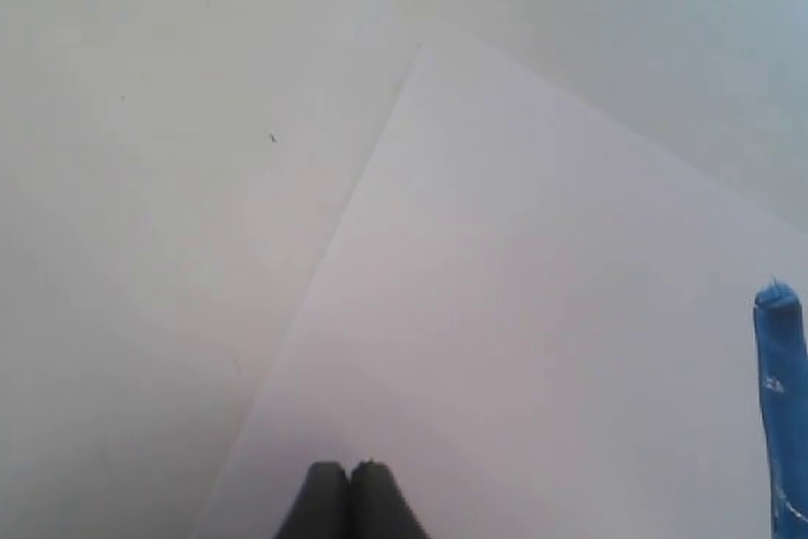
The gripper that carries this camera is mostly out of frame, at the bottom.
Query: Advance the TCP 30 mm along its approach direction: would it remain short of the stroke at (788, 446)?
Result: Yes
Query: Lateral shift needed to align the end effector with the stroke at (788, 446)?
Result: 104 mm to the right
